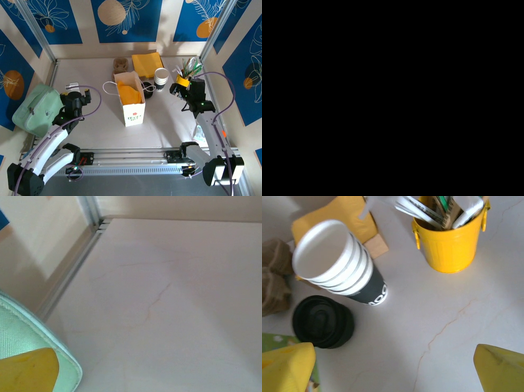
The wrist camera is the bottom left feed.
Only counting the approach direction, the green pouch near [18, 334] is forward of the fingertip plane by sixty-nine millimetres.
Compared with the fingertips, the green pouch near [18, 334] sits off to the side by one hundred twenty millimetres to the left.
